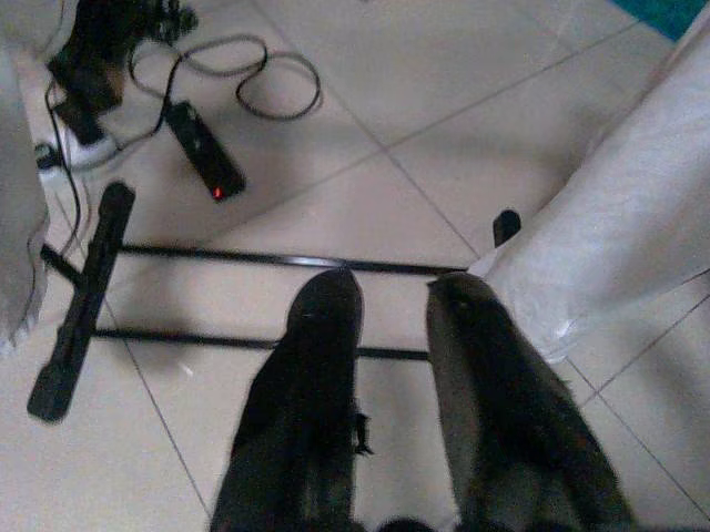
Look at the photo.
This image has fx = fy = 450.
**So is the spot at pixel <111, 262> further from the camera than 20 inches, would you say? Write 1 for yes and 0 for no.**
1

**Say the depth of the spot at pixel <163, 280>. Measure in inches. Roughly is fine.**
30 inches

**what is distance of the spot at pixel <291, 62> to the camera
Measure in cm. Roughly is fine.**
98 centimeters

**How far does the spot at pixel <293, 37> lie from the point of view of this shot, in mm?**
1007 millimeters

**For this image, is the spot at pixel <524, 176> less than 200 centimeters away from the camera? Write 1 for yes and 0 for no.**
1

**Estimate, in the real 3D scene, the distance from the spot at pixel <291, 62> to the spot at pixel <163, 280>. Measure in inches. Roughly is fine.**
22 inches

